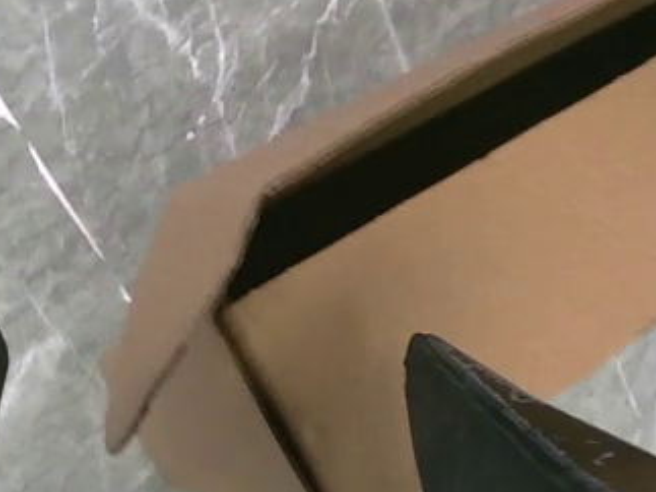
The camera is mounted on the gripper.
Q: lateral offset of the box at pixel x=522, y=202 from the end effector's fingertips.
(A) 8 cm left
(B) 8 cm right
B

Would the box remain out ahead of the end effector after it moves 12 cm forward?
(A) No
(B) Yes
A

